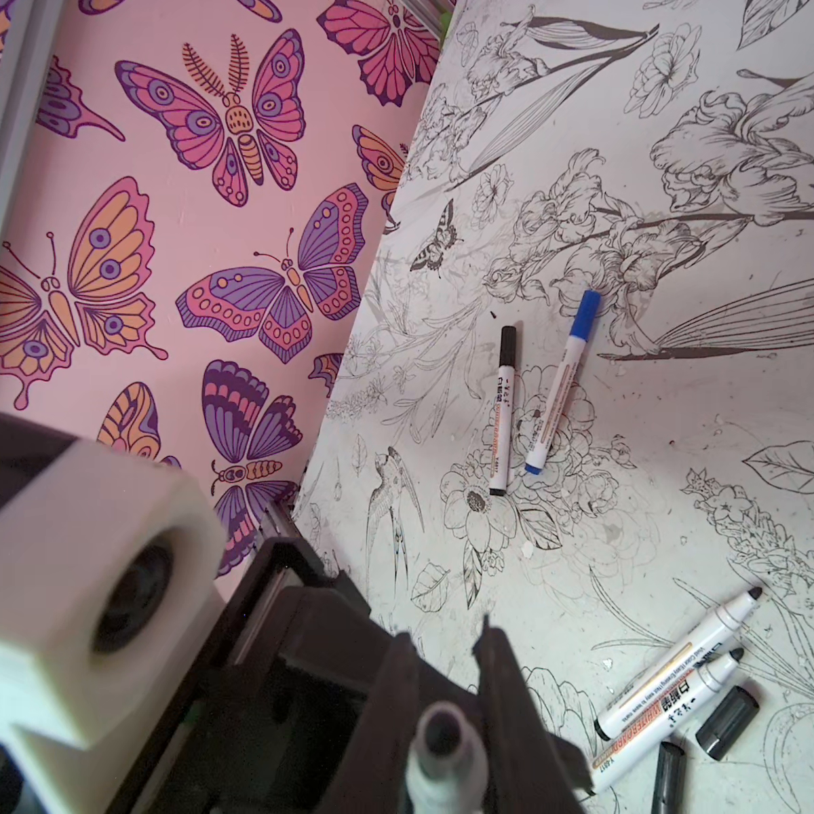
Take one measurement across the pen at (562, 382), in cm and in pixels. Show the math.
Physical size ≈ 13.7 cm
Edges: (531, 473), (594, 291)
Size in pixels = sqrt((594 - 531)^2 + (473 - 291)^2) = 193 px
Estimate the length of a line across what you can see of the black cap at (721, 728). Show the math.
Physical size ≈ 3.5 cm
Edges: (705, 750), (749, 694)
Size in pixels = sqrt((749 - 705)^2 + (750 - 694)^2) = 71 px
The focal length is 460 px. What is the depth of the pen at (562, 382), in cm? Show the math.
Depth = focal length * physical size / size in pixels = 460 * 13.7 / 193 = 32.7 cm
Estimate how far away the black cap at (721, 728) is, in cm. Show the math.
Depth = focal length * physical size / size in pixels = 460 * 3.5 / 71 = 22.7 cm
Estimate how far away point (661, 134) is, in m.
0.340
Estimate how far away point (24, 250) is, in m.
0.487
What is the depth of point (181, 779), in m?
0.103
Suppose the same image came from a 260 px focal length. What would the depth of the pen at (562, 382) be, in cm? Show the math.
Depth = focal length * physical size / size in pixels = 260 * 13.7 / 193 = 18.5 cm
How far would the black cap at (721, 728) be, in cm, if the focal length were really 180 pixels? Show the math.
Depth = focal length * physical size / size in pixels = 180 * 3.5 / 71 = 8.9 cm
